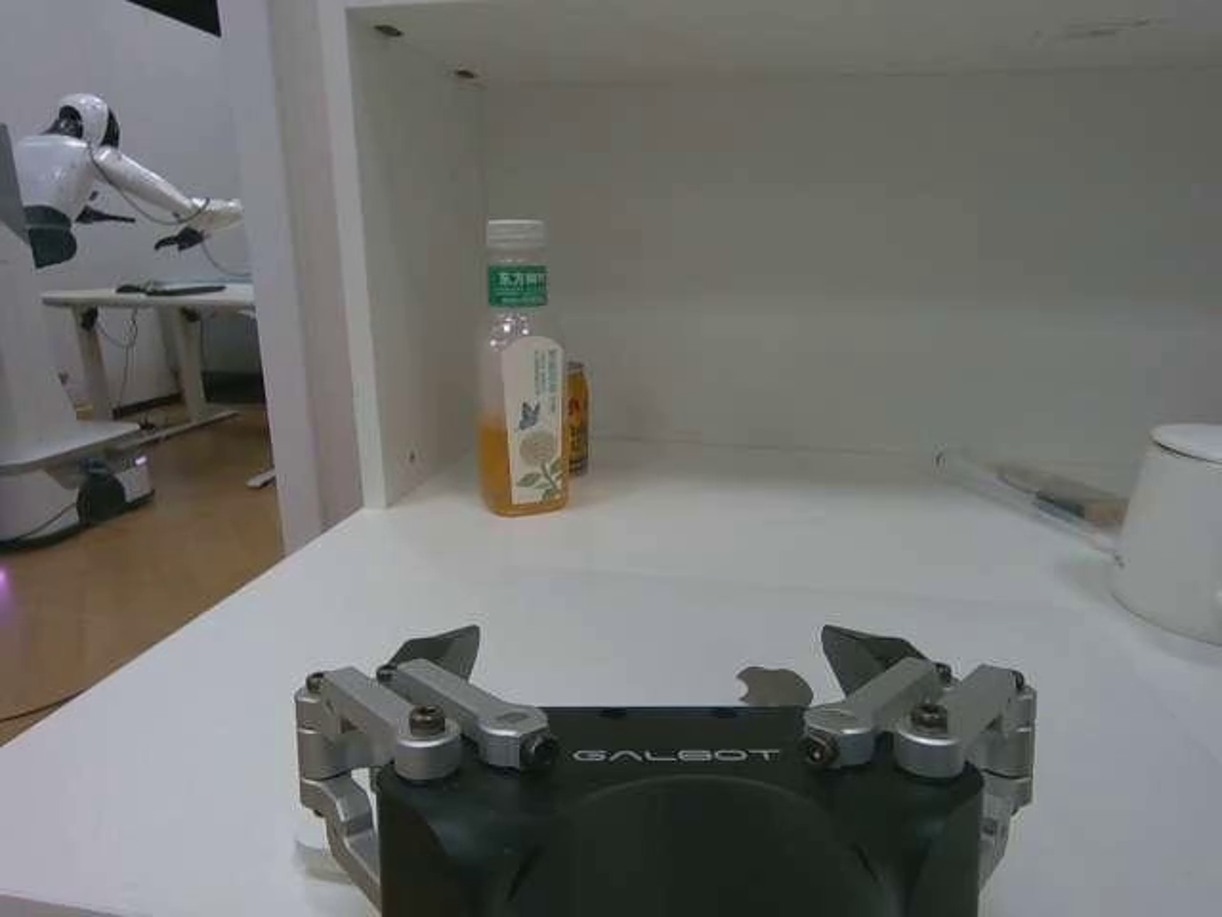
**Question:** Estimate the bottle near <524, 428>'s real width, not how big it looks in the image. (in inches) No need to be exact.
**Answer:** Maybe 2 inches.

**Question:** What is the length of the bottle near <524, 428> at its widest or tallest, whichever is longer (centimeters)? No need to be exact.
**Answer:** About 20 centimeters.

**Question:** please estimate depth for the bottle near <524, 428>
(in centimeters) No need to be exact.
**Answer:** Somewhere near 52 centimeters.

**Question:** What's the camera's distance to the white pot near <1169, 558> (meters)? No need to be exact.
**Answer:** I'd say 0.38 meters.

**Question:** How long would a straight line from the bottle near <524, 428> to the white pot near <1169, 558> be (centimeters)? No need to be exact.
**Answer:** Around 38 centimeters, point to point.

